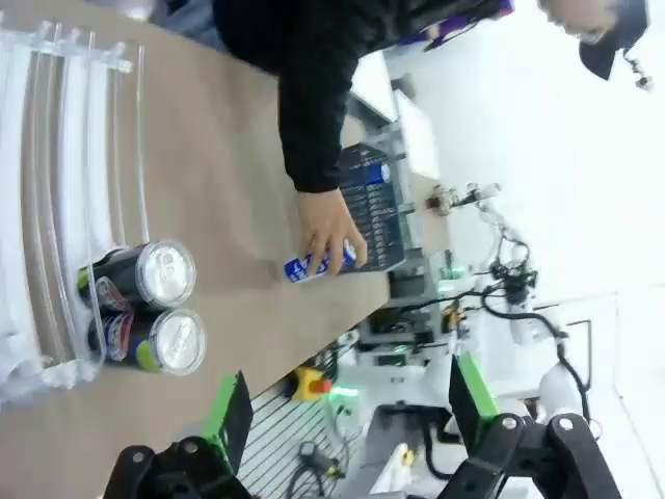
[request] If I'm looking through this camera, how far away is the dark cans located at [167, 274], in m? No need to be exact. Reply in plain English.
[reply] Looks like 0.29 m.
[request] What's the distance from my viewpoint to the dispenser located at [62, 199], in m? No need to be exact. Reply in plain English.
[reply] 0.32 m.
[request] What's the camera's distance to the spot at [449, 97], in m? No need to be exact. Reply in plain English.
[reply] It's about 4.48 m away.
